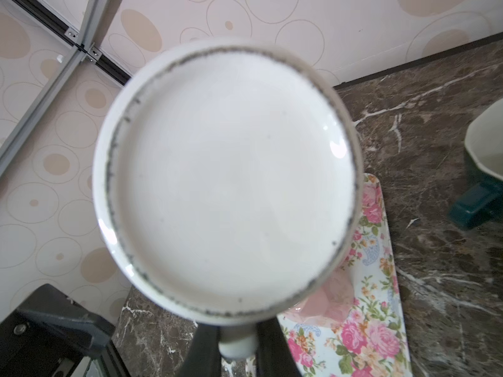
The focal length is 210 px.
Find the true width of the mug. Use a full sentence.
For the mug, the width is 2.9 inches.

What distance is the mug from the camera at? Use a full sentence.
The mug lies at roughly 2.4 inches from the camera.

